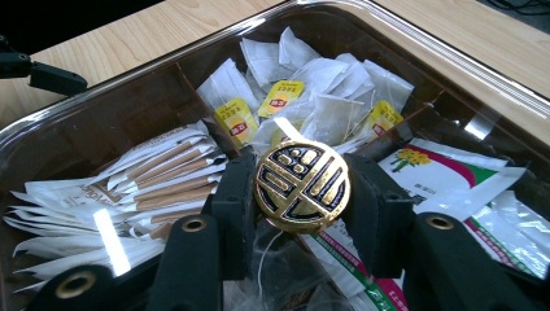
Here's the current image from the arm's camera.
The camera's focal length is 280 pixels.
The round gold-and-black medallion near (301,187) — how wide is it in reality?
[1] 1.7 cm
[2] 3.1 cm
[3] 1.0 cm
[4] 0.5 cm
[2]
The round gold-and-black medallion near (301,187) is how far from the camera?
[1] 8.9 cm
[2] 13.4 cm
[1]
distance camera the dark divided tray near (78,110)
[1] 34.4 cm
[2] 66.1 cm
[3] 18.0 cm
[3]
